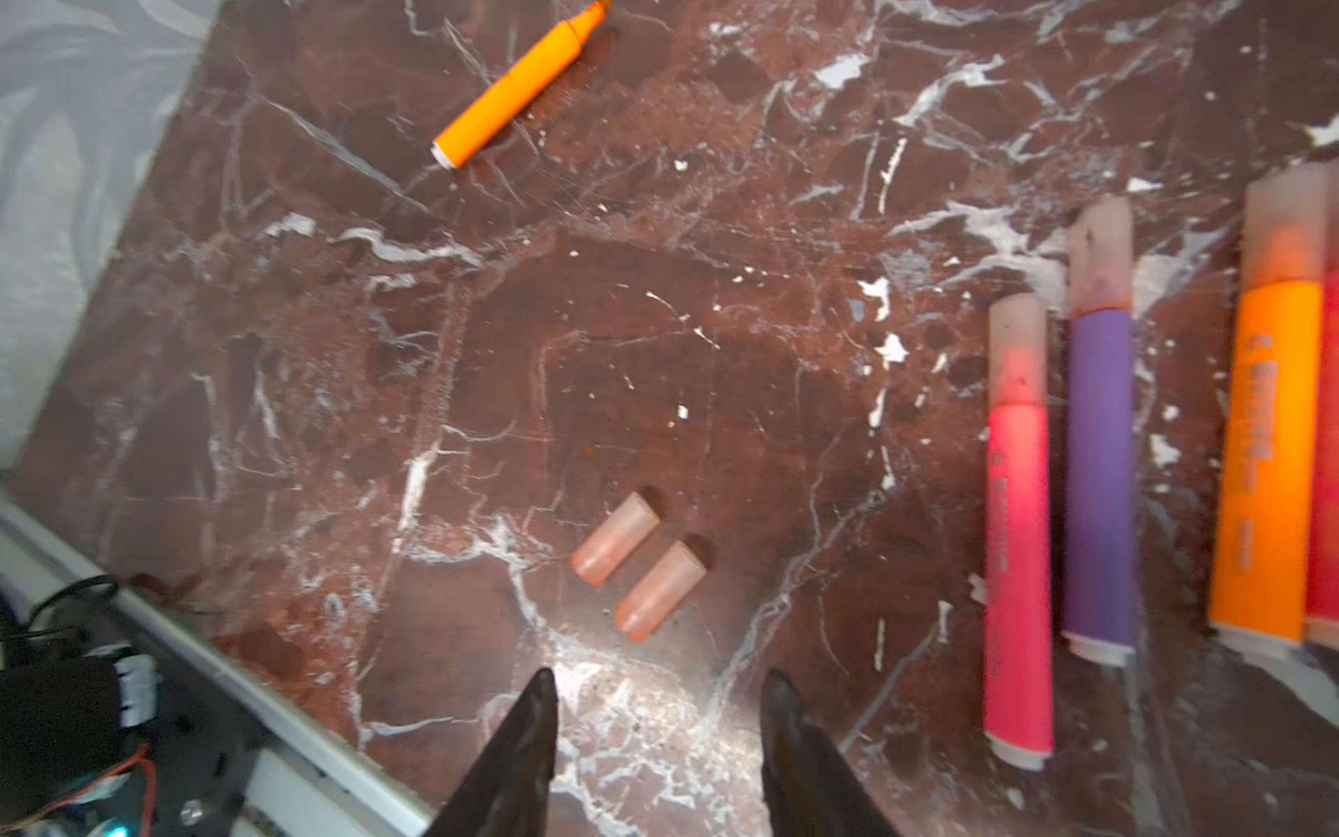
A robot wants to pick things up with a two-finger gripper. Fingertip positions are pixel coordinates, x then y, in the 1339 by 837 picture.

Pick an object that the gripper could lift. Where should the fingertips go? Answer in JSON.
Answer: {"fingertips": [[573, 584], [668, 492]]}

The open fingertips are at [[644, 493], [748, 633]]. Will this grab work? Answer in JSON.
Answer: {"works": false, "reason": "blocked"}

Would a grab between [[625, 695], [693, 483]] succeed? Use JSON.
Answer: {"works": true}

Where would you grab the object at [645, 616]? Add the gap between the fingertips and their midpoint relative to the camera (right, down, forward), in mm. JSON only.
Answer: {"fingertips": [[589, 670], [739, 506]], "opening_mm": 85, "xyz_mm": [4, 61, 183]}

